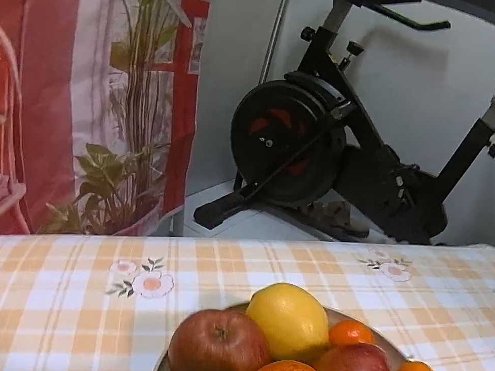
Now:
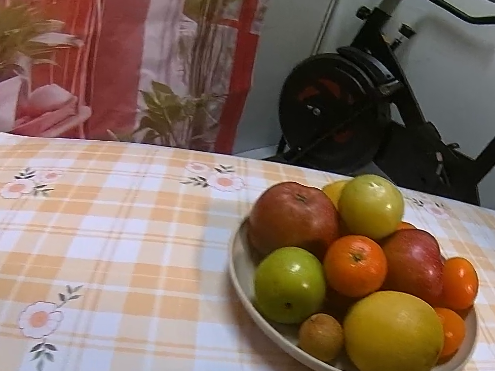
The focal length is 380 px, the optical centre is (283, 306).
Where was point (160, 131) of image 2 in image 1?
[103, 194]
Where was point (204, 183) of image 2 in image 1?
[130, 290]
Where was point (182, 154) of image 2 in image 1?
[109, 248]
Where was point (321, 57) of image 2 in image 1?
[268, 86]
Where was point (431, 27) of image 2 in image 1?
[380, 40]
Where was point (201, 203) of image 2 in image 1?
[126, 319]
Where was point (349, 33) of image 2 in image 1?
[296, 55]
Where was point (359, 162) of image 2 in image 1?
[317, 192]
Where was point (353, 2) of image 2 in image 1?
[297, 21]
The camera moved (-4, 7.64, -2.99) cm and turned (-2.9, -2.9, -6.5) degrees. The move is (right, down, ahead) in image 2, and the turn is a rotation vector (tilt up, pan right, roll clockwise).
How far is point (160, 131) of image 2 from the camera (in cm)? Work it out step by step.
Match in image 1: (103, 194)
Lens distortion: too large to triangulate
Depth by eye ≈ 73.2 cm
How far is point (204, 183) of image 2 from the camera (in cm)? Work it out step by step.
Match in image 1: (130, 290)
Lens distortion: too large to triangulate
Depth by eye ≈ 35.4 cm
